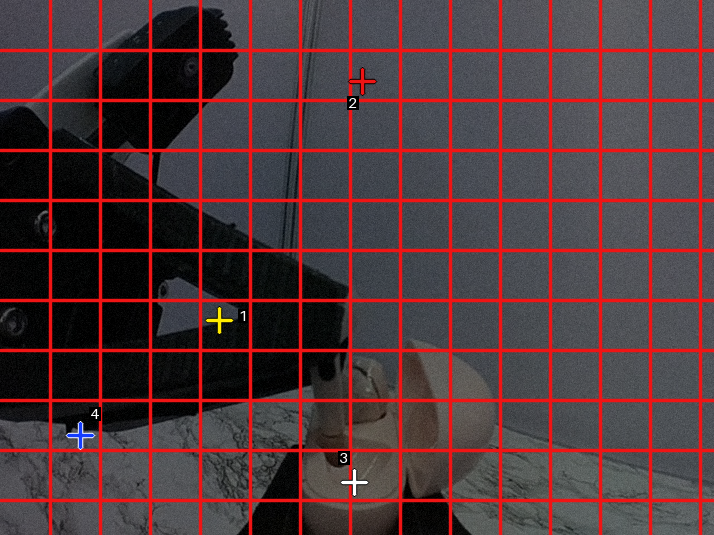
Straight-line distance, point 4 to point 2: 0.833 metres.
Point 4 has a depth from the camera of 0.412 metres.
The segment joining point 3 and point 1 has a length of 0.790 metres.
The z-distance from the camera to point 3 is 0.064 metres.
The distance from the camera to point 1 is 0.798 metres.
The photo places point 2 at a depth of 0.768 metres.
